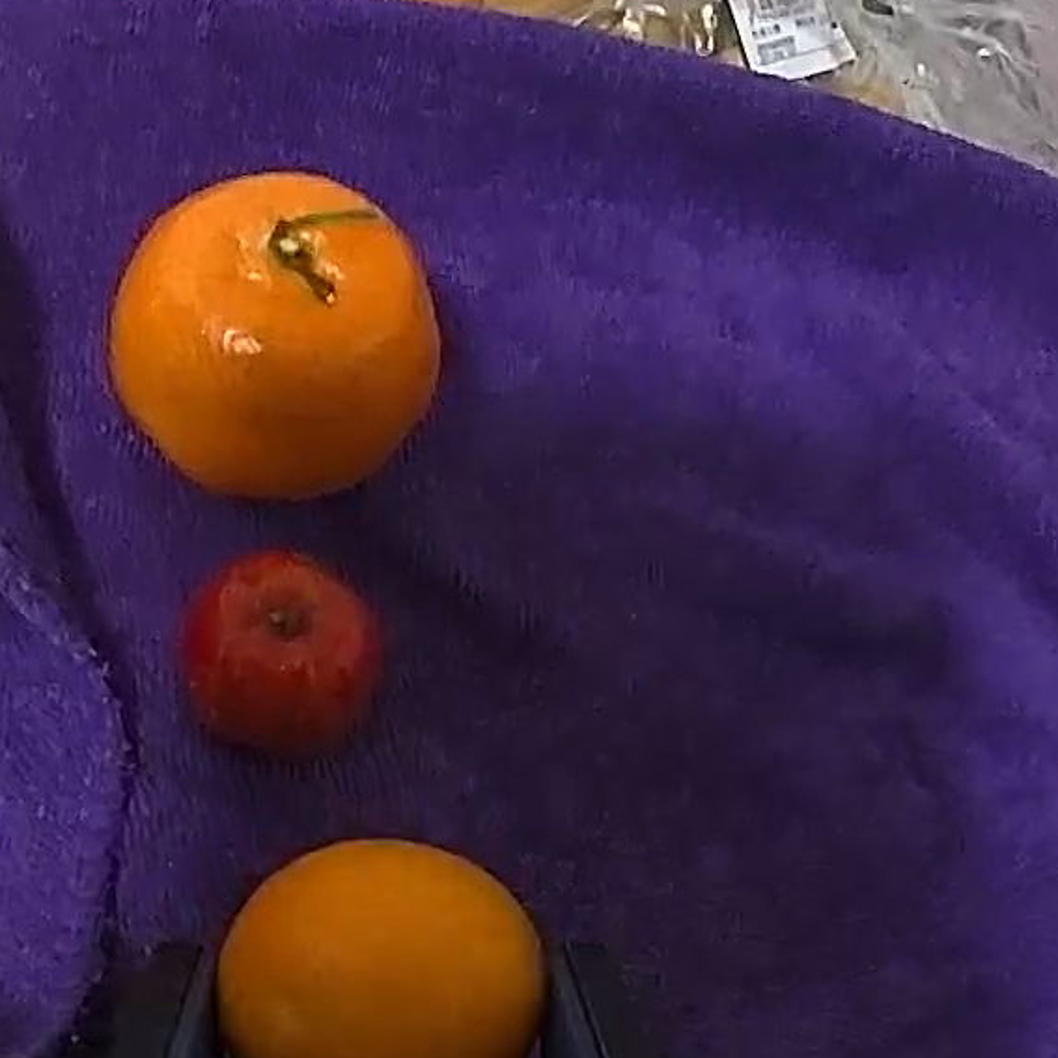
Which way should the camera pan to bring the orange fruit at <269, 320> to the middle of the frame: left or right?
left

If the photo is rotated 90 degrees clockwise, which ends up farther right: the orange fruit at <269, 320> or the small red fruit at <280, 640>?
the orange fruit

